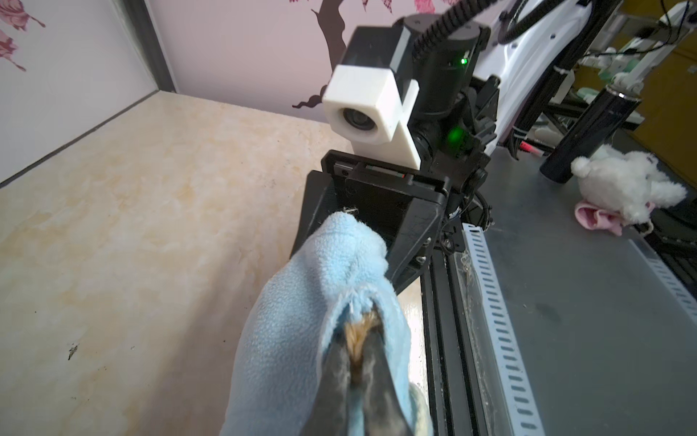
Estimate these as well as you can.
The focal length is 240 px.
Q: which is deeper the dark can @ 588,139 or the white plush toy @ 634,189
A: the dark can
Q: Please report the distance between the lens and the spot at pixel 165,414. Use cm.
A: 24.9 cm
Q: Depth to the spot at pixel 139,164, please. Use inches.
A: 18.8 in
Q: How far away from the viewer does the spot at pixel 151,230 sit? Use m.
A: 0.385 m
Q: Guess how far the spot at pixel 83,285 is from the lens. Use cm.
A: 31.9 cm
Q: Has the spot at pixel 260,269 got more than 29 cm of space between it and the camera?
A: yes
